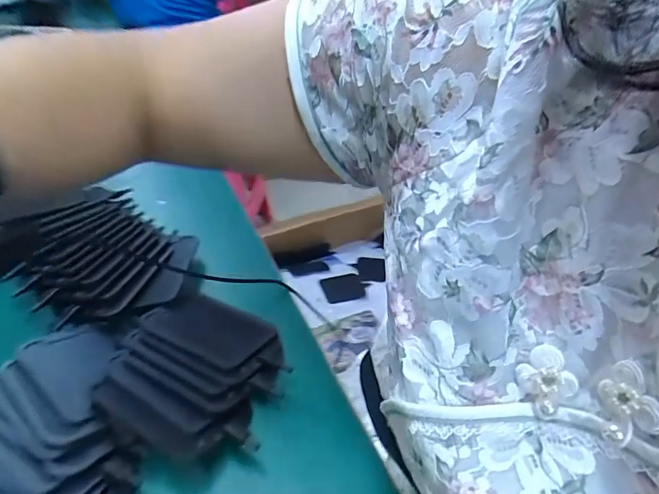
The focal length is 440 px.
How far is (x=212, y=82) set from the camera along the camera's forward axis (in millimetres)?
322

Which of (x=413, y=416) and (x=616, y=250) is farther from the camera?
(x=413, y=416)

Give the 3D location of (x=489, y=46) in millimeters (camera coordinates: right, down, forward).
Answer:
(59, -74, 164)

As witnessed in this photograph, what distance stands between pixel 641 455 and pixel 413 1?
0.188 m

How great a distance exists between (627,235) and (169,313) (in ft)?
1.108

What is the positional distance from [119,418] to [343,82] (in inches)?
10.29

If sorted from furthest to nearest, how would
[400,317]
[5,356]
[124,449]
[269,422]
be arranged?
[5,356]
[269,422]
[124,449]
[400,317]

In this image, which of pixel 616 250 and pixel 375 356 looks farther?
pixel 375 356

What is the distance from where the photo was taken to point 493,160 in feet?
0.501

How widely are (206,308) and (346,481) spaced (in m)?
0.189

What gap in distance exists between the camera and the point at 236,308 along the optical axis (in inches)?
16.27

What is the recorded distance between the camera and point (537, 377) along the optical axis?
17.5 cm

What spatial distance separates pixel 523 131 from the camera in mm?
148

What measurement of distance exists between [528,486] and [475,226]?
0.113 metres

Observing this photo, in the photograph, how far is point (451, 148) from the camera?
0.591 ft

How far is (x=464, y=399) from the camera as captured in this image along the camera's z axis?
0.182 metres

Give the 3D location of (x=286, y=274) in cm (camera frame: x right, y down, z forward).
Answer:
(-10.2, 6.6, 104.1)

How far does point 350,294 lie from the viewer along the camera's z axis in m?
1.036

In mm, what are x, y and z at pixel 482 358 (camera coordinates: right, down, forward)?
(61, 45, 177)

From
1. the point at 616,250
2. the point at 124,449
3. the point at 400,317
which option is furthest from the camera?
the point at 124,449

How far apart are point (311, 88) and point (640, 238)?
14.6 cm

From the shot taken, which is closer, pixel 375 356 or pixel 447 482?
pixel 447 482

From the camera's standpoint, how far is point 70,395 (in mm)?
307
